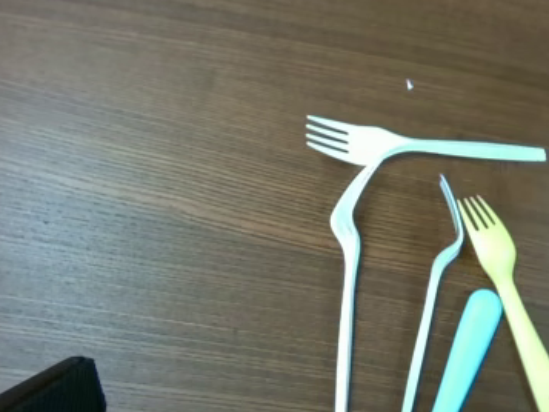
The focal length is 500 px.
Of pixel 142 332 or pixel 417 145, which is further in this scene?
pixel 417 145

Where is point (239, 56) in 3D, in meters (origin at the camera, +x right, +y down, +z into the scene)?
(-0.022, -0.100, 0.338)

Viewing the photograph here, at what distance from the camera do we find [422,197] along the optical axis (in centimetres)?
31.2

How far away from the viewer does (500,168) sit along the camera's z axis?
1.042 feet

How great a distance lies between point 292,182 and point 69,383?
0.233 m

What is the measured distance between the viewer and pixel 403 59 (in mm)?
339

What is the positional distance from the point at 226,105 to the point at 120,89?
0.219ft

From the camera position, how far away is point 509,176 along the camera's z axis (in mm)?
316

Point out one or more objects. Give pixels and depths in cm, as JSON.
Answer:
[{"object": "forks", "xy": [348, 297], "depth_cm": 29.4}]

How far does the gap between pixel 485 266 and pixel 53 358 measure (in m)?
0.254

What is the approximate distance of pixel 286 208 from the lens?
31.0cm

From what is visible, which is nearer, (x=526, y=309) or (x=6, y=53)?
(x=526, y=309)

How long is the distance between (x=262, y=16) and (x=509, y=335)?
265 mm

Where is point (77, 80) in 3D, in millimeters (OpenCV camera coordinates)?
(-122, -79, 331)

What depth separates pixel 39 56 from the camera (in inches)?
13.20

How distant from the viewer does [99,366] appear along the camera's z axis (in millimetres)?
286

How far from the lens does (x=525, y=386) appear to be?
0.281m

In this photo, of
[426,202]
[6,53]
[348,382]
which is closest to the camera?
[348,382]
